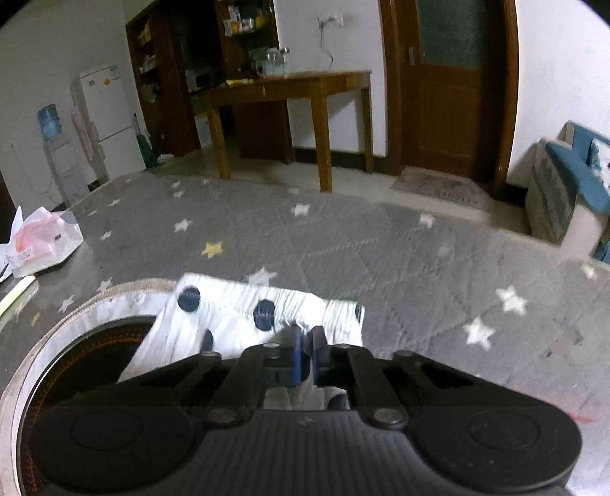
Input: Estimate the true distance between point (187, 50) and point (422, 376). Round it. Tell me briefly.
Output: 4.0 m or so.
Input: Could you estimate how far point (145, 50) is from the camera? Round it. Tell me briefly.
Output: Roughly 2.4 m from the viewpoint.
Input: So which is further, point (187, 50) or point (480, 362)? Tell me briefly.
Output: Point (187, 50) is further.
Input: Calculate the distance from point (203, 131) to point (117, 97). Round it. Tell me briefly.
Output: About 1.3 m, straight-line.
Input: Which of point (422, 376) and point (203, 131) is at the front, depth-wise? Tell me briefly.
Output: That would be point (422, 376).
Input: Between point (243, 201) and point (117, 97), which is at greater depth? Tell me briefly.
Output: Point (117, 97) is farther.
